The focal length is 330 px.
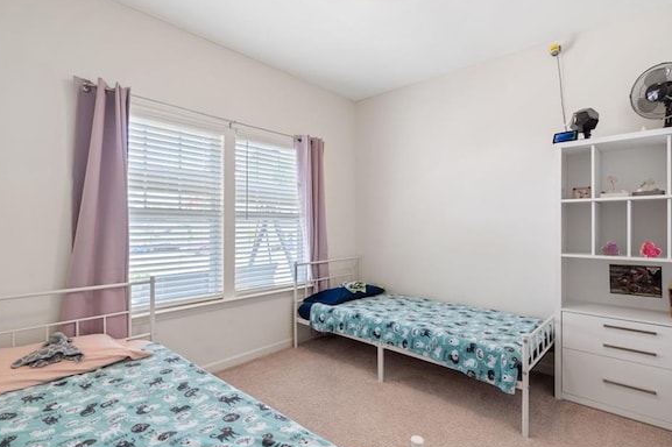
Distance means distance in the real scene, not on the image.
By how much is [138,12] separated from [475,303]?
3.64 meters

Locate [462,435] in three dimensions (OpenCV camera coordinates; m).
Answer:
(0.75, 1.25, 1.95)

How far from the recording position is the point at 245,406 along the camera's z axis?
54.1 inches

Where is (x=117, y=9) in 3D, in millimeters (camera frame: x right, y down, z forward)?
(-1511, -1474, 2297)

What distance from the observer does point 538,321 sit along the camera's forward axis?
102 inches

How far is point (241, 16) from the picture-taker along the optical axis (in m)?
2.44

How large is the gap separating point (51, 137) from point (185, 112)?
0.88 meters

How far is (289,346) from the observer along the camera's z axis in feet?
11.0

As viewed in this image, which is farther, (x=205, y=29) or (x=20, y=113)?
(x=205, y=29)

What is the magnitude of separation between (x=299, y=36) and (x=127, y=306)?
2.39m

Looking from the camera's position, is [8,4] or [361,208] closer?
[8,4]

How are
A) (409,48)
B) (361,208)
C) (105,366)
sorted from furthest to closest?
(361,208) → (409,48) → (105,366)

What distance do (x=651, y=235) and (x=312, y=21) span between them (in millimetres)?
2875

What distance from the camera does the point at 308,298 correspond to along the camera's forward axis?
11.1 feet

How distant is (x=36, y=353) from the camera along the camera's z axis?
5.60ft

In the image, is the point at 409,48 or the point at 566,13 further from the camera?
the point at 409,48

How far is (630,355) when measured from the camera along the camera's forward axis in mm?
2105

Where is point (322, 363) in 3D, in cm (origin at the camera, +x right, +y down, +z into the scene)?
(-12, 126, 298)

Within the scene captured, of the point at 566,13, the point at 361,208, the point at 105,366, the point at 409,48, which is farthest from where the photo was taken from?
the point at 361,208

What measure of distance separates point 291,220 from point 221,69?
4.96 ft

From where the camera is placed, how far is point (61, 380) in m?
1.61

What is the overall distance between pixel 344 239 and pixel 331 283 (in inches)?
21.6

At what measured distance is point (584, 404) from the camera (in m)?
2.26
